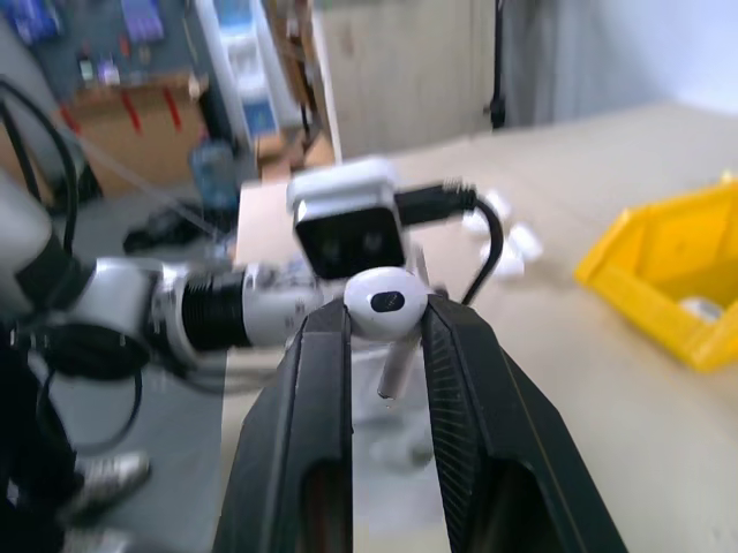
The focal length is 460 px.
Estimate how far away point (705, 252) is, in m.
0.39
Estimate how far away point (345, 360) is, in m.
0.07
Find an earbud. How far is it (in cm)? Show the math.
Position in the image: (385, 298)
Edge pixels: (345, 304), (426, 304)
Apparent size = 426 - 345 = 81 px
Physical size: about 1.7 cm
Distance = focal length * physical size / apparent size = 460 * 1.7 / 81 = 9.7 cm
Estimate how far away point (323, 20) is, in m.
1.04
